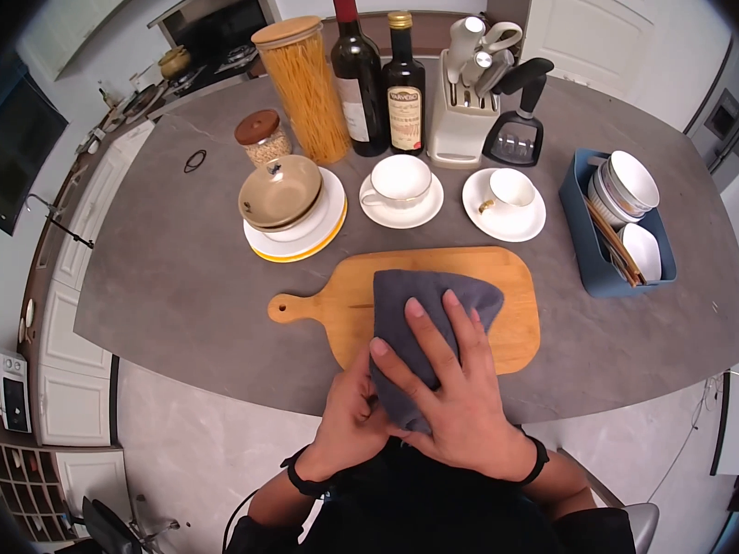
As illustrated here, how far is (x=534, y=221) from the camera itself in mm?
394

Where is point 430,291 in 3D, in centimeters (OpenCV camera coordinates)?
(5.3, 1.2, 24.4)

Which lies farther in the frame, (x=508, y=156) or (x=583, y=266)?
(x=508, y=156)

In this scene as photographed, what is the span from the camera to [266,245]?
0.436m

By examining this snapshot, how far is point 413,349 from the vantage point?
227 millimetres

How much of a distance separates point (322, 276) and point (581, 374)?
43.0 centimetres

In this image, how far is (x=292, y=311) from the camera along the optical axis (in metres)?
0.400

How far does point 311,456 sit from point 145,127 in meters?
1.896

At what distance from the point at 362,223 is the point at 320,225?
2.66 inches

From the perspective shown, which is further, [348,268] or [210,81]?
[210,81]

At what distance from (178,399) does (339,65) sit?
177.7 cm

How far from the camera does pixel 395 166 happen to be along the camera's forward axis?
0.408m

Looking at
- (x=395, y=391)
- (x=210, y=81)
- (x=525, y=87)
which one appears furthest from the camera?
(x=210, y=81)

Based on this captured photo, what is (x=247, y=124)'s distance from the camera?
0.450 m

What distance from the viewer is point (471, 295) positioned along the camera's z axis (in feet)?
0.867

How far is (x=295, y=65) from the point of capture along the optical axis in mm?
308

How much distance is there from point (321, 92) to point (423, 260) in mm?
309

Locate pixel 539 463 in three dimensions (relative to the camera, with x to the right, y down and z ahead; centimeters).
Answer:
(19.7, 21.7, 23.4)

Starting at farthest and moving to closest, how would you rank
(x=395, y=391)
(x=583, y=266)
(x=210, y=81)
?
(x=210, y=81)
(x=583, y=266)
(x=395, y=391)

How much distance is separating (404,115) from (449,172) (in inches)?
5.05

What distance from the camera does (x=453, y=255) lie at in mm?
399

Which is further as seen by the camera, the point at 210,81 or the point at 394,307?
the point at 210,81

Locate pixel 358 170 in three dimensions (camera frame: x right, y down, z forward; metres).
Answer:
(-0.021, -0.191, 0.488)
